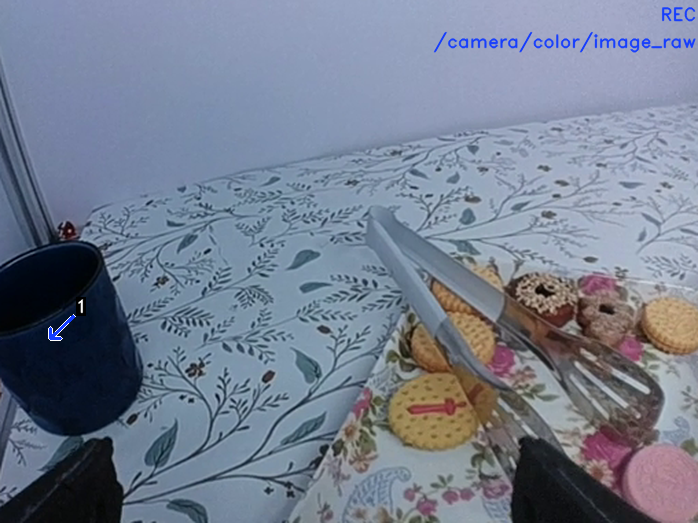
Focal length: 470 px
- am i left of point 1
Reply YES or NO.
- NO
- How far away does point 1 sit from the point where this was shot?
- 196 millimeters
